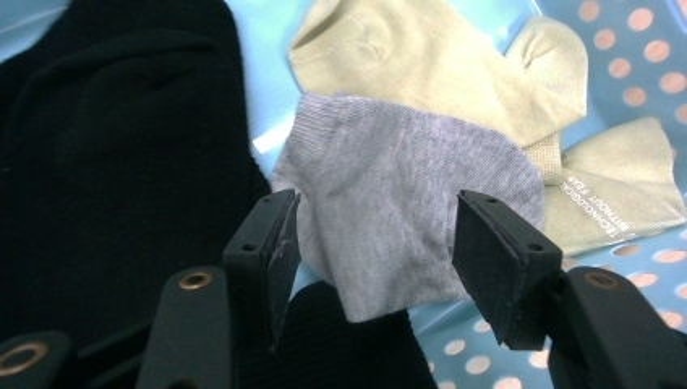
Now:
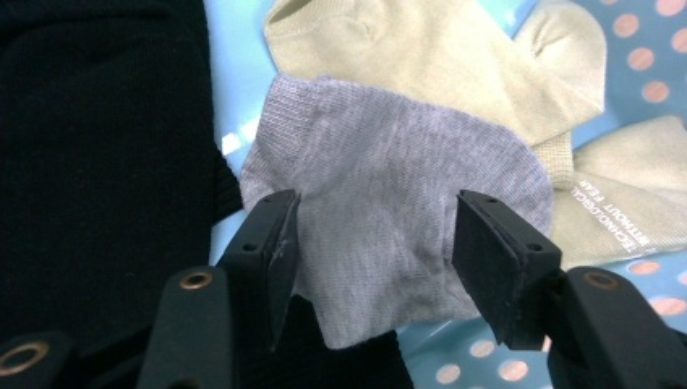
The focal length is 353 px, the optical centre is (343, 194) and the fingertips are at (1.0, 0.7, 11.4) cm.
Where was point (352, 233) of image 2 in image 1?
[368, 224]
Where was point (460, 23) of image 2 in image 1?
[457, 43]
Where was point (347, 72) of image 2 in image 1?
[359, 88]
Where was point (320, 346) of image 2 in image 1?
[342, 323]
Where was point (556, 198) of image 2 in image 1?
[547, 192]
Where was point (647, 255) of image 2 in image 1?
[628, 240]
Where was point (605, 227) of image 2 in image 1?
[590, 216]
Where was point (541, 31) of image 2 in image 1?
[529, 47]
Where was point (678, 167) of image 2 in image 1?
[656, 162]
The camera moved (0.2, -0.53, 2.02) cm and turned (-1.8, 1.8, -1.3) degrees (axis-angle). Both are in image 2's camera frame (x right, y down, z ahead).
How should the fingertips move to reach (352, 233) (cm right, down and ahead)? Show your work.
In image 1: (368, 224)
Lens distortion: small
Corrected for the turn = (368, 224) rotated by (1.8, -1.8, 1.3) degrees = (356, 213)
Shift in y = 213 - 233 = -20 px
Pixels from centre = 213 - 194 = 19 px
Depth = (focal length · move down - pixels from centre · move ahead) / shift = (353 · (-0.53) - 19 · 2.02) / (-20) = (-187.09 - 38.38) / (-20) = -225.47 / (-20) = 11.3 cm
Right of the camera = (x - centre x) · depth / focal length = (352 - 343) · 11.3 / 353 = 0.3 cm
Down from the camera = (y - centre y) · depth / focal length = (233 - 194) · 11.3 / 353 = 1.2 cm
Offset = (right, down, depth) - fingertips = (0.3, 1.2, 11.3) - (1.0, 0.7, 11.4) = (-0.7, 0.5, -0.1) cm
If I closed now, would that point be between the fingertips? yes
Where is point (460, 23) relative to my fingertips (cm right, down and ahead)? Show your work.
In image 1: (457, 43)
Lens distortion: small, but the parallax is too slight for a reliable depth
Depth ≈ 13.5 cm
Right of the camera = (x - centre x) · depth / focal length = (460 - 343) · 13.5 / 353 = 4.5 cm
Down from the camera = (y - centre y) · depth / focal length = (23 - 194) · 13.5 / 353 = -6.5 cm
Offset = (right, down, depth) - fingertips = (4.5, -6.5, 13.5) - (1.0, 0.7, 11.4) = (3.5, -7.2, 2.1) cm
If I closed now, would that point be between the fingertips? no
